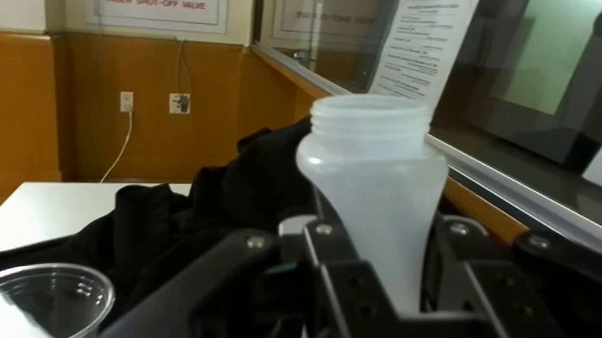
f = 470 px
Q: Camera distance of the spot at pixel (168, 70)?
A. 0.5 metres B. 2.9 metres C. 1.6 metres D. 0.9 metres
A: B
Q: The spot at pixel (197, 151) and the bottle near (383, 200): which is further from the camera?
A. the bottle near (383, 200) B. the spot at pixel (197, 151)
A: B
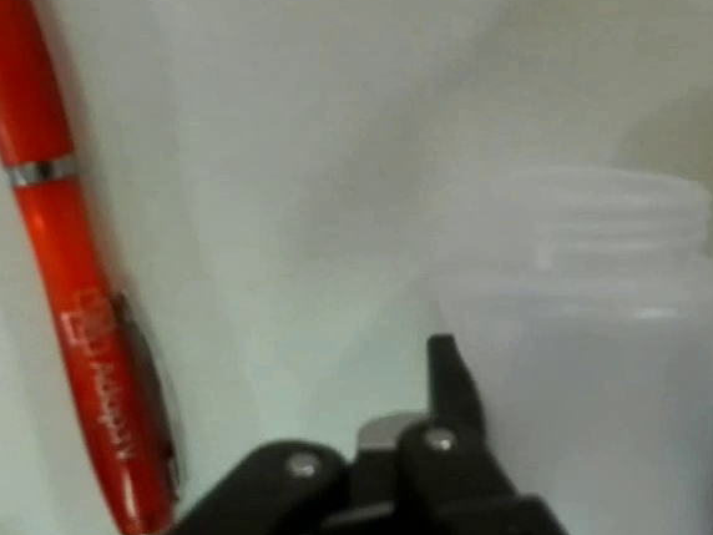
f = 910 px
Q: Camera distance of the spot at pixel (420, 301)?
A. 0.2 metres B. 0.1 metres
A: A
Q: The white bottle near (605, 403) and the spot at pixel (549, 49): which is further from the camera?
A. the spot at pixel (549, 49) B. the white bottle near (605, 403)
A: A
